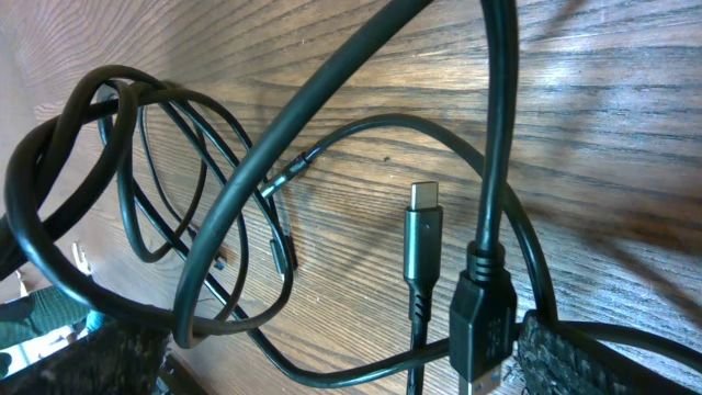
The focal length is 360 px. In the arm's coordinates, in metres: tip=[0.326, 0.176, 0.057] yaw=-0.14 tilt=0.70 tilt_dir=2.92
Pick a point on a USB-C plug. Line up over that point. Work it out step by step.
USB-C plug: at (422, 225)
Going straight down, the gripper lands at: (454, 236)
Offset right in the picture ≈ 0.008 m (as if seen from straight overhead; perspective puts the point's pixel left of the landing spot)
Offset up in the picture ≈ 0.023 m
Picture right, in the arm's axes = (cos(yaw), sin(yaw)) = (cos(-0.14), sin(-0.14)) = (0.990, -0.140)
Picture up, in the arm's axes = (-sin(yaw), cos(yaw)) = (0.140, 0.990)
Move = offset right × picture right + offset up × picture up = 0.008 × (0.990, -0.140) + 0.023 × (0.140, 0.990) = (0.011, 0.022) m
New position = tip + move = (0.326, 0.176) + (0.011, 0.022) = (0.337, 0.198) m
Distance to move = √(0.011² + 0.022²) = 0.025 m
Lined up already (within 0.02 m)? 0.025 ≥ 0.02, so no
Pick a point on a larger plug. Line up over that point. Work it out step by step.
Larger plug: at (480, 318)
Going straight down, the gripper lands at: (454, 236)
Offset right in the picture ≈ 0.030 m
Offset up in the picture ≈ 0.009 m (as if seen from straight overhead; perspective puts the point's pixel below the landing spot)
Picture right, in the arm's axes = (cos(yaw), sin(yaw)) = (cos(-0.14), sin(-0.14)) = (0.990, -0.140)
Picture up, in the arm's axes = (-sin(yaw), cos(yaw)) = (0.140, 0.990)
Move = offset right × picture right + offset up × picture up = 0.030 × (0.990, -0.140) + 0.009 × (0.140, 0.990) = (0.031, 0.005) m
New position = tip + move = (0.326, 0.176) + (0.031, 0.005) = (0.357, 0.181) m
Distance to move = √(0.031² + 0.005²) = 0.031 m
Lined up already (within 0.02 m)? 0.031 ≥ 0.02, so no
